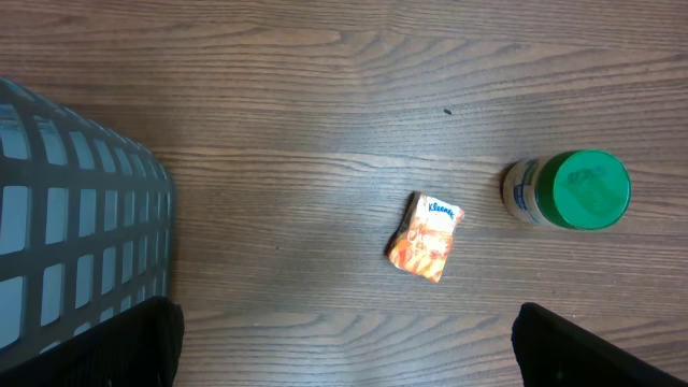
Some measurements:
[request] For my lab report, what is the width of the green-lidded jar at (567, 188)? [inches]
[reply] about 2.4in
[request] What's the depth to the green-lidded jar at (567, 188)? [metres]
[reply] about 0.276m
